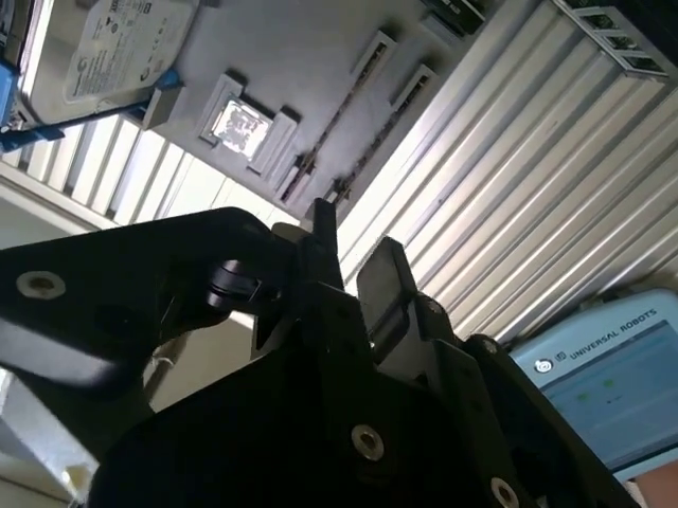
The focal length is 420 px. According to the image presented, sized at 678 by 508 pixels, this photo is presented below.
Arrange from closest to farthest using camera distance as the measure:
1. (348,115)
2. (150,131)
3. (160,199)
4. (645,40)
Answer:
(645,40) → (348,115) → (150,131) → (160,199)

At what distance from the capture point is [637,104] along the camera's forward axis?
308 mm

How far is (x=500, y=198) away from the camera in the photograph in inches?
13.79

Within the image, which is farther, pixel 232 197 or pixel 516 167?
pixel 232 197

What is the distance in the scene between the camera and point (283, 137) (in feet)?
1.049

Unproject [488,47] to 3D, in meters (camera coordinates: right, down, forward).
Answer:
(0.108, -0.148, 0.297)

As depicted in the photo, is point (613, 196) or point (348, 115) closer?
point (348, 115)

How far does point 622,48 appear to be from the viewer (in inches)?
10.50

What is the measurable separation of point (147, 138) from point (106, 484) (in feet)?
1.127

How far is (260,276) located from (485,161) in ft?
0.930

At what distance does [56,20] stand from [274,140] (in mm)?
164

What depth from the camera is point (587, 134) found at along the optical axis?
32.1cm

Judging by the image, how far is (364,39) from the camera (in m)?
0.293

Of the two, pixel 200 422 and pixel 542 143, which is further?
pixel 542 143

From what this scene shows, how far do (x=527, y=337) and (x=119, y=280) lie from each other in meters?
0.417

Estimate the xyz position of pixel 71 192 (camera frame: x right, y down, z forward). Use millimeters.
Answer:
(-240, -55, 373)

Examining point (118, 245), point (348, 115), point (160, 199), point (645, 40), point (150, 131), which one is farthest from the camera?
point (160, 199)

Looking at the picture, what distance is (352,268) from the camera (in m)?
0.390

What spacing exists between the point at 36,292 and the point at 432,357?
7.5 centimetres

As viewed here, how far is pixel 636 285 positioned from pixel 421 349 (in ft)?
1.230

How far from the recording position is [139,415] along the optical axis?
0.066 meters

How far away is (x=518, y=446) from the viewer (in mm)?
92

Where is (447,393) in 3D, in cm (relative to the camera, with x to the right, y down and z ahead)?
(2.1, 2.7, 8.2)
